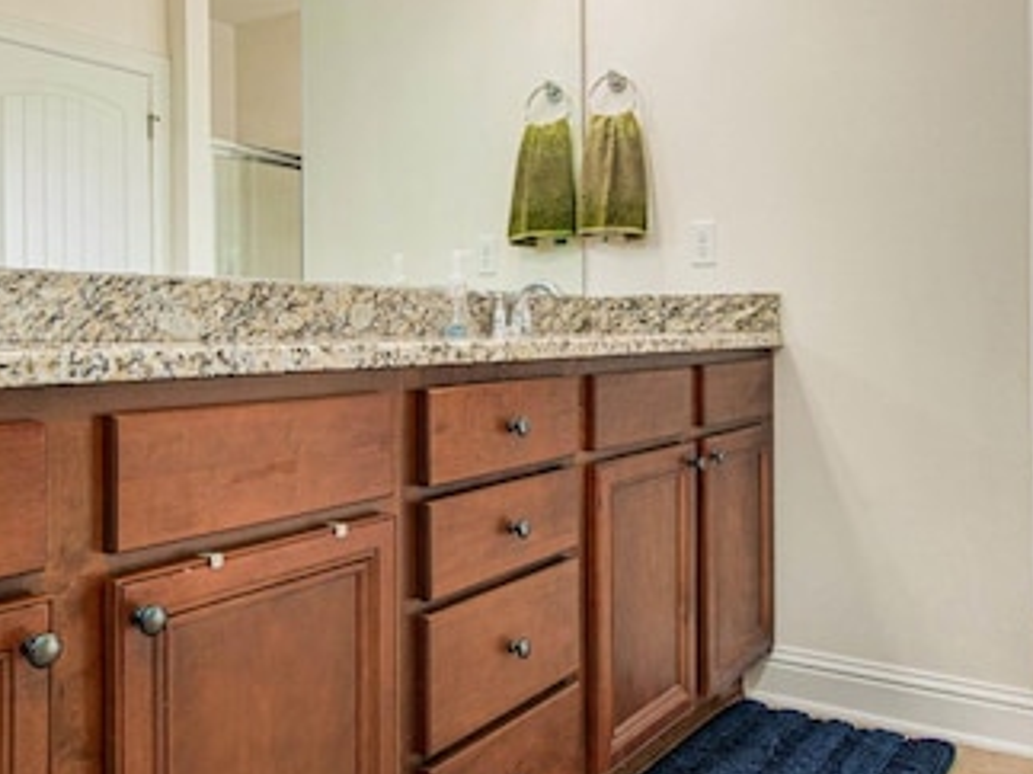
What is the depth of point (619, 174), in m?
2.41
